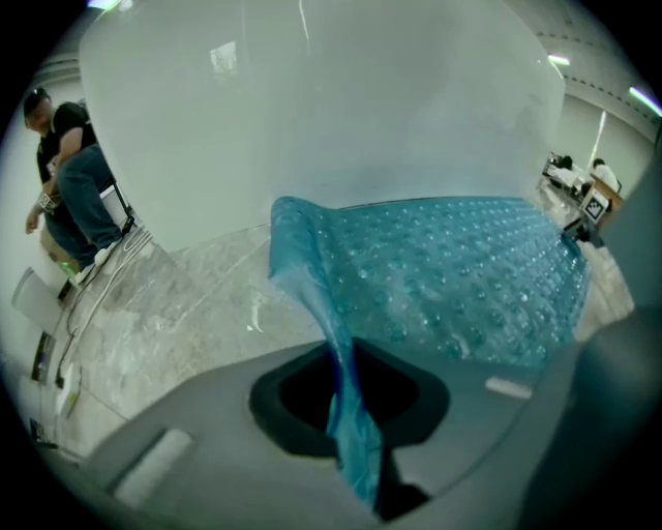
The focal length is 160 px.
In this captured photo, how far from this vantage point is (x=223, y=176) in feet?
0.706

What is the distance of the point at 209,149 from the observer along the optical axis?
0.178 m

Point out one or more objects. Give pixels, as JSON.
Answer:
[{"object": "seated person", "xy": [72, 186]}]
